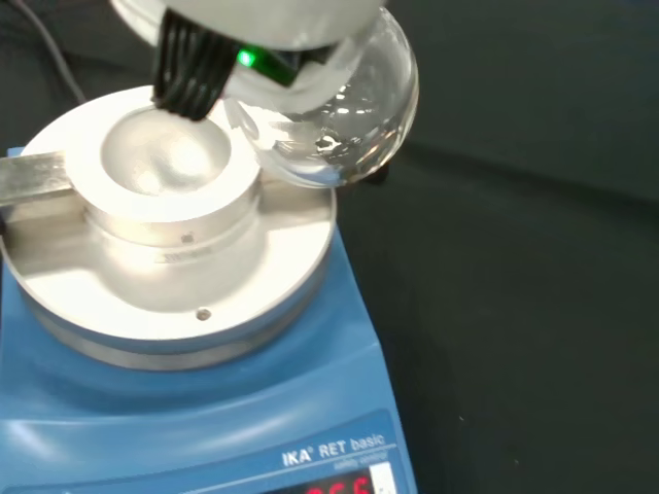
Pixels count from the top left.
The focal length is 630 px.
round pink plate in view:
No.
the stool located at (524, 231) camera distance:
Not in the image.
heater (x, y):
(175, 238)
